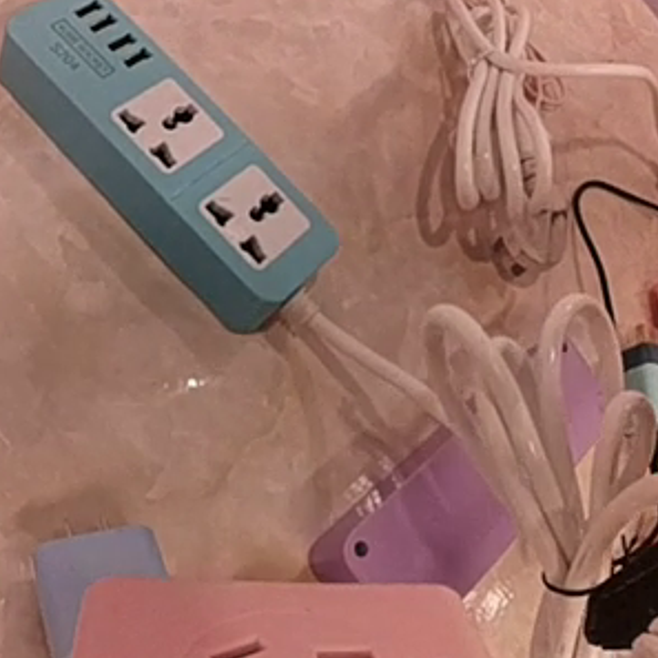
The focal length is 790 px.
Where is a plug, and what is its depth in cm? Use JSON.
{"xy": [229, 224], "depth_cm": 27.9}
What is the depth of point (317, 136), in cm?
35.9
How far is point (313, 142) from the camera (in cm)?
35.6
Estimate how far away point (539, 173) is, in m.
0.32
